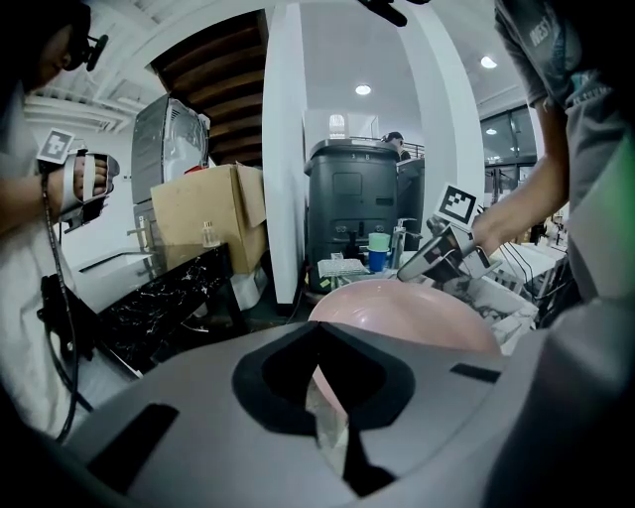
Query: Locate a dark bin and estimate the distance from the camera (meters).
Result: (351, 208), 0.804 metres
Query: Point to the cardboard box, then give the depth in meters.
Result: (202, 214), 0.531 metres
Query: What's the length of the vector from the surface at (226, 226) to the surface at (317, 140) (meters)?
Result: Just about 1.662 metres.
